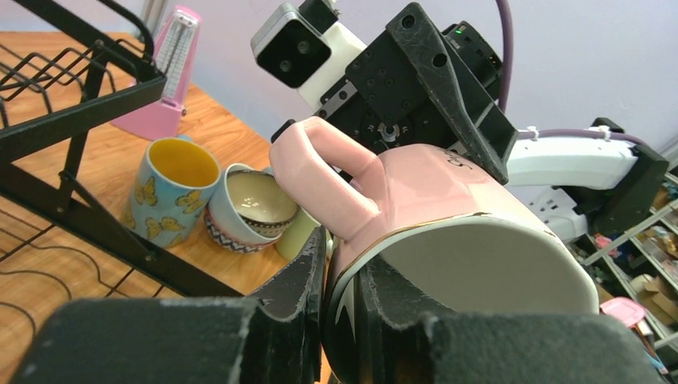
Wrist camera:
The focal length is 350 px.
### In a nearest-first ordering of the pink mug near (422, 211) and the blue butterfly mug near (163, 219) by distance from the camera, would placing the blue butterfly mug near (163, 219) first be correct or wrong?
wrong

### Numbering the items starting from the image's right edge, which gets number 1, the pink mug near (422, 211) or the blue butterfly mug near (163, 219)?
the pink mug

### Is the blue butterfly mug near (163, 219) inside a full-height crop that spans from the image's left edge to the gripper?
yes

